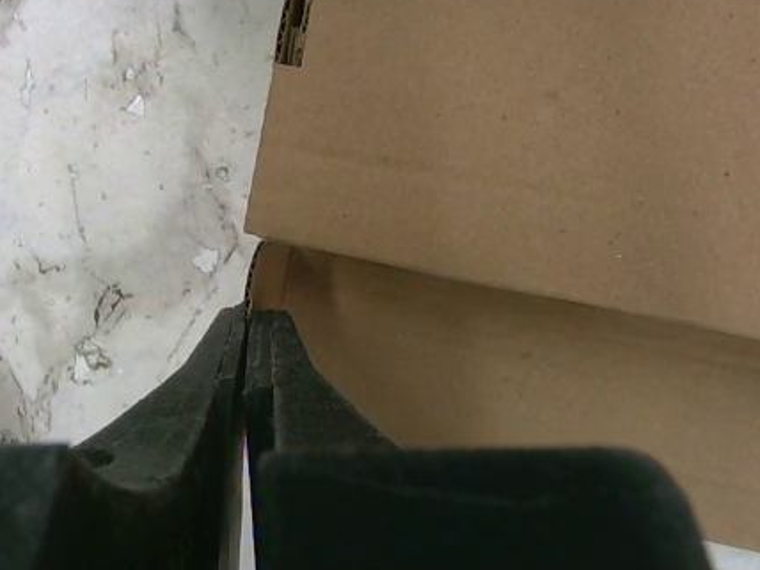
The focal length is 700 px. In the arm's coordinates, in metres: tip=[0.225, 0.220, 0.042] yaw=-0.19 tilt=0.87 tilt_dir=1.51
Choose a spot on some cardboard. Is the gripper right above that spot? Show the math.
Cardboard: pixel (606, 130)
Going straight down, the gripper lands at: (273, 304)
Offset right in the image: about 0.064 m
Offset up in the image: about 0.036 m
Image right, in the arm's axes = (cos(yaw), sin(yaw)) = (cos(-0.19), sin(-0.19)) = (0.982, -0.189)
Image up, in the arm's axes = (-sin(yaw), cos(yaw)) = (0.189, 0.982)
Move = offset right * image right + offset up * image up = 0.064 * (0.982, -0.189) + 0.036 * (0.189, 0.982) = (0.070, 0.023) m
New position = tip + move = (0.225, 0.220) + (0.070, 0.023) = (0.295, 0.243) m
Distance to move = sqrt(0.070^2 + 0.023^2) = 0.074 m
Lined up (within 0.02 m)? 0.074 >= 0.02, so no
